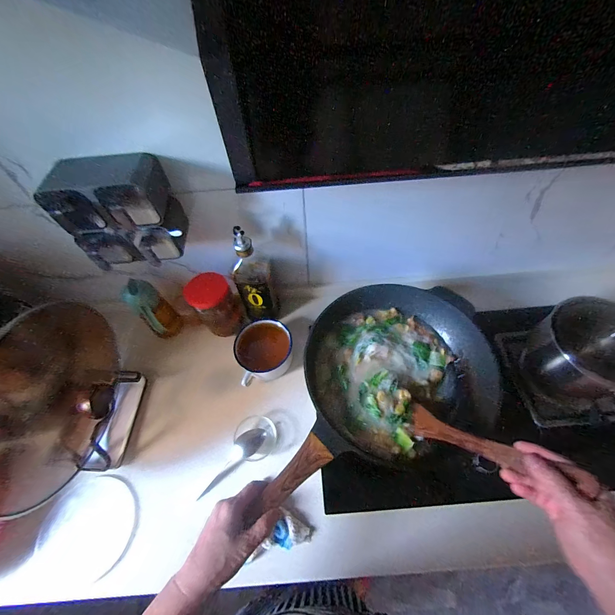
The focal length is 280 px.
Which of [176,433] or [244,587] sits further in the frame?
[176,433]

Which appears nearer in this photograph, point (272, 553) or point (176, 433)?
point (272, 553)

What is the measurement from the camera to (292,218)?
0.586m

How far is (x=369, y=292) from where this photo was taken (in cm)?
63.8

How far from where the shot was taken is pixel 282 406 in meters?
0.671

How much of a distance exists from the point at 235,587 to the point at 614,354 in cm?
78.7

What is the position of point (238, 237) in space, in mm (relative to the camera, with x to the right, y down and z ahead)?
(-133, -135, 548)

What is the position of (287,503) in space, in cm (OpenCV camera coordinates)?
(-3.9, 37.4, 54.1)

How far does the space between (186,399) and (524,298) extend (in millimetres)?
993

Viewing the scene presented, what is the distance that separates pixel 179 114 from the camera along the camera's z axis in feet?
1.806

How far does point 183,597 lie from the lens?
31.6cm

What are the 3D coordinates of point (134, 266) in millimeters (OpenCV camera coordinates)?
(-348, -83, 571)

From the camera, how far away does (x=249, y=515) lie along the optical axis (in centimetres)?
37.4

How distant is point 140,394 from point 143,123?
57.3cm

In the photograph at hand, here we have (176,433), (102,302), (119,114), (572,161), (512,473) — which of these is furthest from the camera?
(176,433)

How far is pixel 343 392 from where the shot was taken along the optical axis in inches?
21.41

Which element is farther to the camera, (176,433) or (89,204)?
(176,433)

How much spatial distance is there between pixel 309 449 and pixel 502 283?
743mm

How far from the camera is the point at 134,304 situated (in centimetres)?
62.1

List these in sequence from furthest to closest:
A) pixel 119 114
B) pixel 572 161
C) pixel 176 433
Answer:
1. pixel 176 433
2. pixel 119 114
3. pixel 572 161

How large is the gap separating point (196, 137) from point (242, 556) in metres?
0.734

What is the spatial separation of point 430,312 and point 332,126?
41.1 cm

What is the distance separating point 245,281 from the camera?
2.138ft
